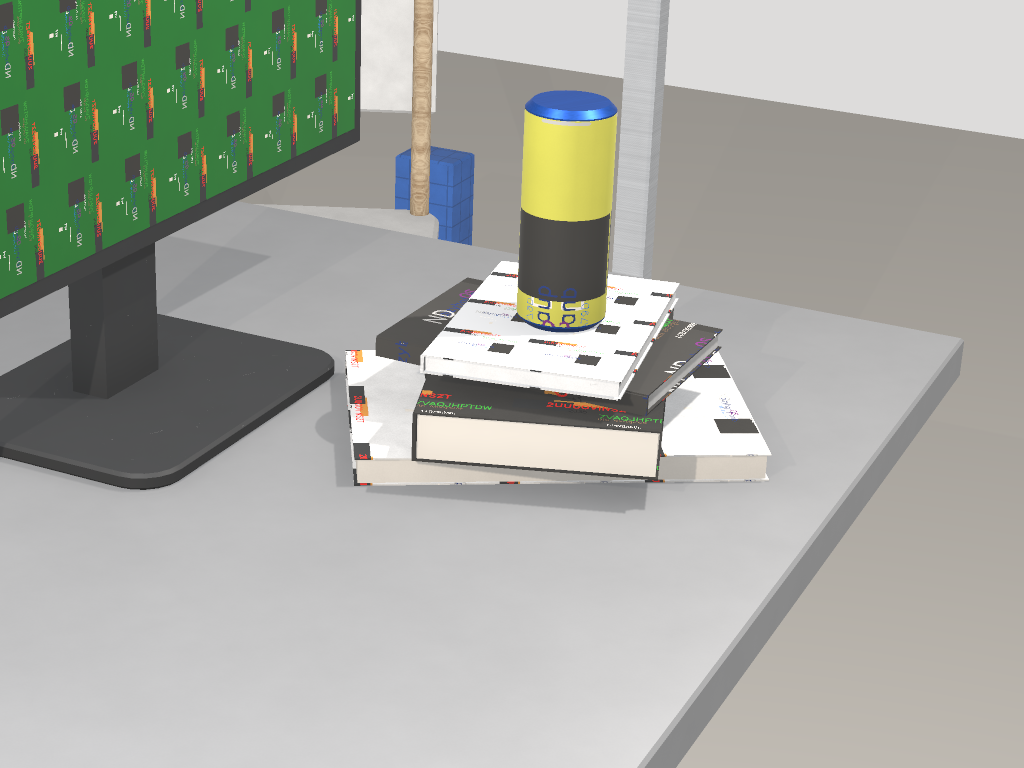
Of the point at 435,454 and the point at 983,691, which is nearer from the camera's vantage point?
the point at 435,454

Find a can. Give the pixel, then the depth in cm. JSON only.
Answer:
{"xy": [566, 210], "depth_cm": 119.8}

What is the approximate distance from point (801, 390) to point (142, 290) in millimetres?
422

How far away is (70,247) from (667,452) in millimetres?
360

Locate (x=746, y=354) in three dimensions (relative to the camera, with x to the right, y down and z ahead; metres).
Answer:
(0.157, -0.020, 1.403)

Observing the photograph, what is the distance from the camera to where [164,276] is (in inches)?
59.04

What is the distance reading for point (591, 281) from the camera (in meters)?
1.22

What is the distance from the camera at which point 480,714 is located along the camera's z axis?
97.5 centimetres

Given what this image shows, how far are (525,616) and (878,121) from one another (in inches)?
177.34

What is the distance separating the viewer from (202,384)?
1296mm

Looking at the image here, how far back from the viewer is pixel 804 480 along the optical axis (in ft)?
4.02

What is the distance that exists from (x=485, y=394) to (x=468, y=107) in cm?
423.1

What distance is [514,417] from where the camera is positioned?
1.18 m

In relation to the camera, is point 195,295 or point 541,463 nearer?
point 541,463

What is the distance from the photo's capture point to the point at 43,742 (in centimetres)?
94.0

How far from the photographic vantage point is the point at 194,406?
4.149ft

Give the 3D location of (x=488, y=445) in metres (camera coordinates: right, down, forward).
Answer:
(-0.013, 0.035, 1.181)
